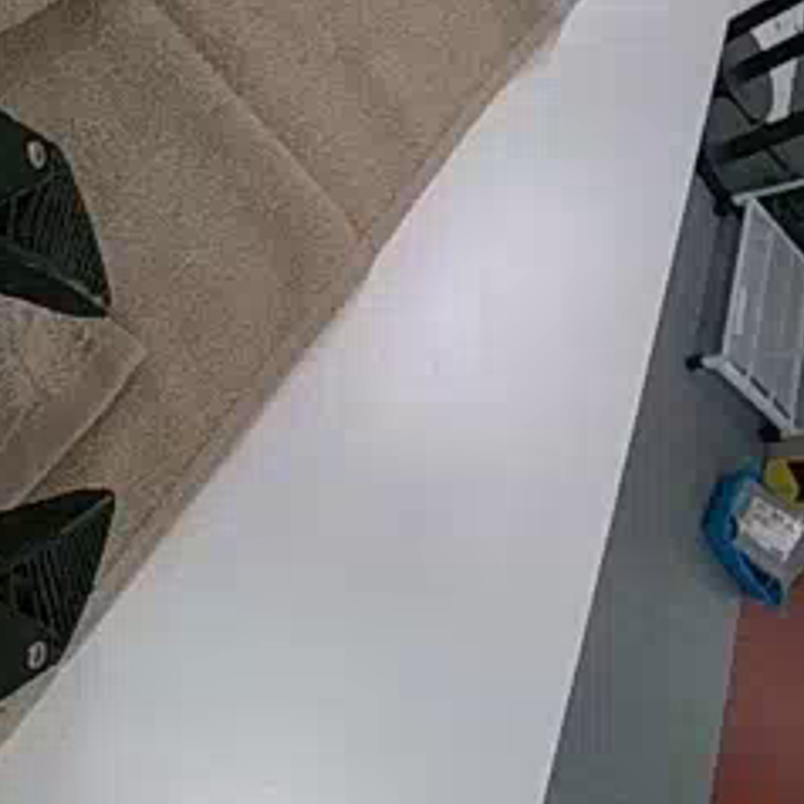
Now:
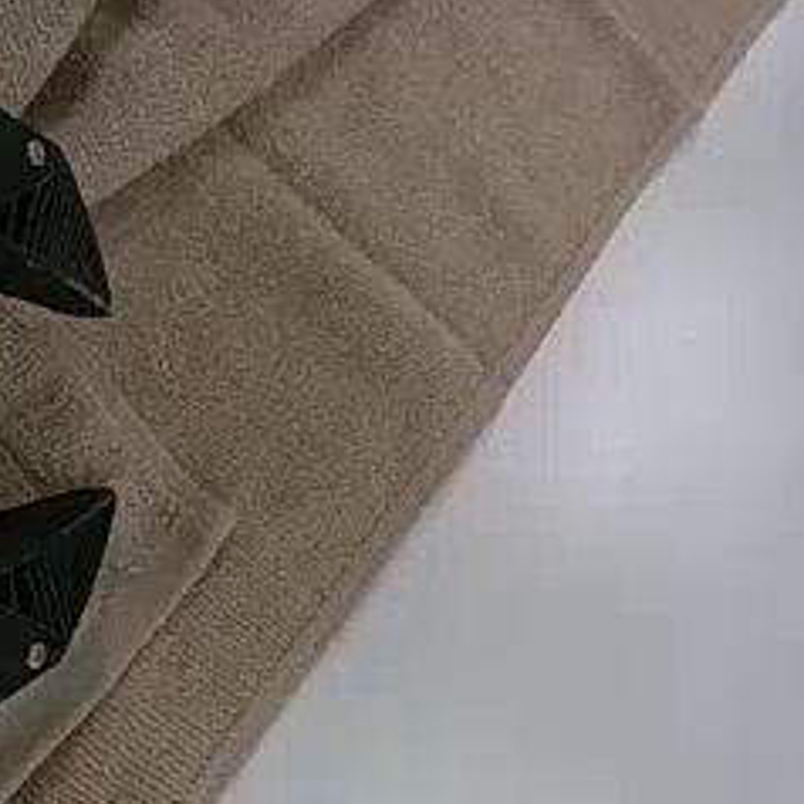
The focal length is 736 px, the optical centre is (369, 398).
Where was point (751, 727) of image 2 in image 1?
[534, 551]
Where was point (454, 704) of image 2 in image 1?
[302, 517]
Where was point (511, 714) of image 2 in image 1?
[349, 529]
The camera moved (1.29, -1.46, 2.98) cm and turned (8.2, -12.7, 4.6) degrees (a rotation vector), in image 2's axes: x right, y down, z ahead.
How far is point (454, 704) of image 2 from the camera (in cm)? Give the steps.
Same point in image 1: (302, 517)
Lens distortion: small
With the camera's turn undone = (302, 517) rotated by (-8.2, 12.7, -4.6) degrees = (481, 628)
Parallax in y = 628 - 704 = -76 px
Pixels from centre = 628 - 398 = 230 px
Depth = (focal length × move down - pixels from centre × move ahead) / parallax = (736 × (-1.46) - 230 × 2.98) / (-76) = (-1074.56 - 685.4) / (-76) = -1759.96 / (-76) = 23.2 cm
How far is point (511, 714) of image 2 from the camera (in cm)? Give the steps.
Same point in image 1: (349, 529)
Lens distortion: small
With the camera's turn undone = (349, 529) rotated by (-8.2, 12.7, -4.6) degrees = (532, 640)
Parallax in y = 640 - 714 = -74 px
Pixels from centre = 640 - 398 = 242 px
Depth = (focal length × move down - pixels from centre × move ahead) / parallax = (736 × (-1.46) - 242 × 2.98) / (-74) = (-1074.56 - 721.16) / (-74) = -1795.72 / (-74) = 24.3 cm
